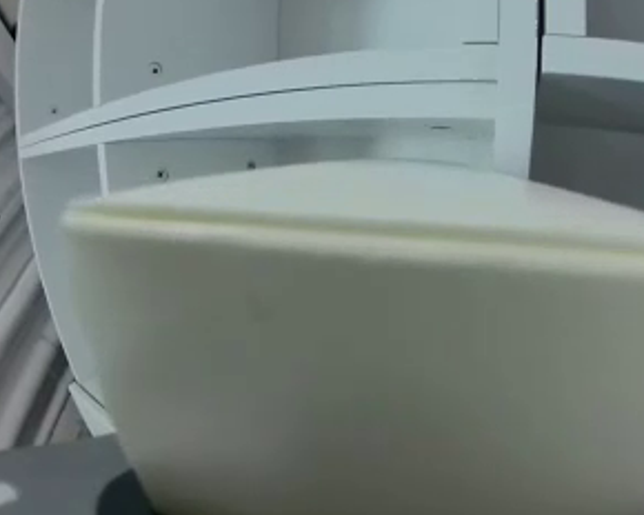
Input: Please report the distance between the lens and the shelf at pixel <522, 83>. Round it.
Output: About 10cm.
Input: The spot at <132, 187> closer than 12cm to the lens? (yes/no)
Output: No.
Input: How far is the spot at <180, 3> from me, looking through this camera? Round it.
Output: About 28cm.
Input: Roughly how far is the shelf at pixel <522, 83> from the spot at <141, 158> in the actual scene? Round it.
Output: About 31cm.
Input: what is distance between the spot at <611, 74> and the spot at <229, 92>
Round it.
Output: About 18cm.
Input: camera to the spot at <141, 158> distance pls
Round it.
Output: About 29cm.
